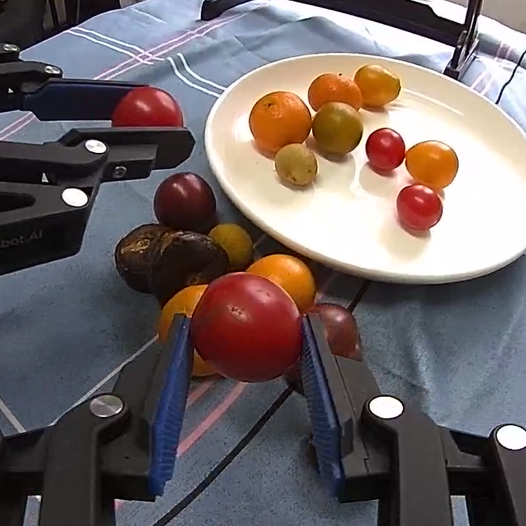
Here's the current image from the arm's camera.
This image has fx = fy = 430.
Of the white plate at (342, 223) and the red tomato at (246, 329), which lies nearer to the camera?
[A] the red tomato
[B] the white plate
[A] the red tomato
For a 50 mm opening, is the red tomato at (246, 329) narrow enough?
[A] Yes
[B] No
[A] Yes
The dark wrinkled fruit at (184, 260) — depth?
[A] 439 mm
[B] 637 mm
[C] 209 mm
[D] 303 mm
[C] 209 mm
